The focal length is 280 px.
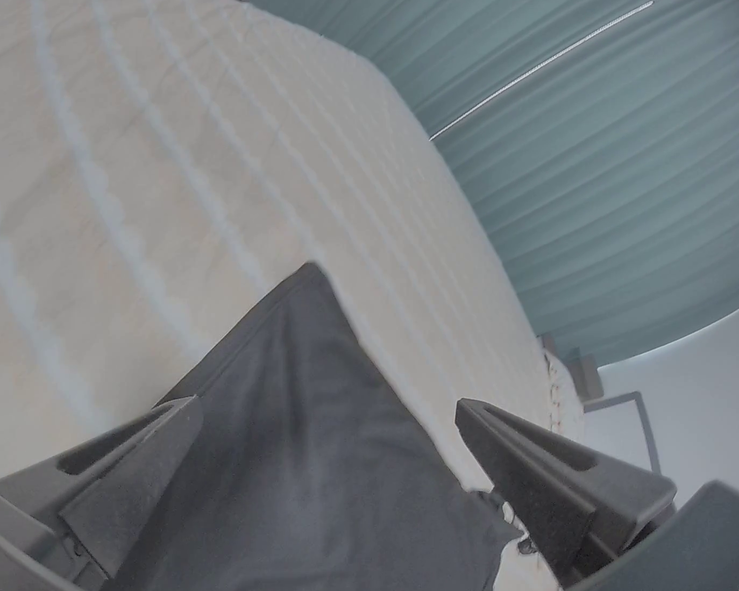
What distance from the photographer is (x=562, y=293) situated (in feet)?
4.87

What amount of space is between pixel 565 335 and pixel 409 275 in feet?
5.56

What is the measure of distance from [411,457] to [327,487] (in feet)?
0.39

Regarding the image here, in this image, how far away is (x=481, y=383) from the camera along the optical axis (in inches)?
20.90

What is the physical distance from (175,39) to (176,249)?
30.2cm

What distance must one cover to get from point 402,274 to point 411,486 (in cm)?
27.5

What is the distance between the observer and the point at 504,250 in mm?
1497

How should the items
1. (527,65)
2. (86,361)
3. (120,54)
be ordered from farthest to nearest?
(527,65) → (120,54) → (86,361)

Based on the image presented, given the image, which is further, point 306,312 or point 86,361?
point 306,312

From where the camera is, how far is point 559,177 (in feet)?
4.00

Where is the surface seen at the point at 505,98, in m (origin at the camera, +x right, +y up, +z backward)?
(0.711, 0.950, -1.144)

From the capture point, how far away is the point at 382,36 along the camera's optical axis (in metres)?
1.18

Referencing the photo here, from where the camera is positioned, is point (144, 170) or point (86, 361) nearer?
point (86, 361)

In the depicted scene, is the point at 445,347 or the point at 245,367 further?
the point at 445,347

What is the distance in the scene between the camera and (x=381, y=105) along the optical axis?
2.430 feet

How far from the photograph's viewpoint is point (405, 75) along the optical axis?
1255 millimetres

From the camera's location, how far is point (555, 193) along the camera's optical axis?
4.136ft

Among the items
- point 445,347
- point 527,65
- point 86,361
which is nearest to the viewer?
point 86,361

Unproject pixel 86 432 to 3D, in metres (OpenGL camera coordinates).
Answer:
(-0.144, -0.078, -0.094)

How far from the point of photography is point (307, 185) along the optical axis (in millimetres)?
312

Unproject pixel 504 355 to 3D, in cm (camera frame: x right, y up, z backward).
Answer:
(36.6, -16.5, -73.4)

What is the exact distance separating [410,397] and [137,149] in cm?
37.2

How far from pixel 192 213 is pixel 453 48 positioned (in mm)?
1612
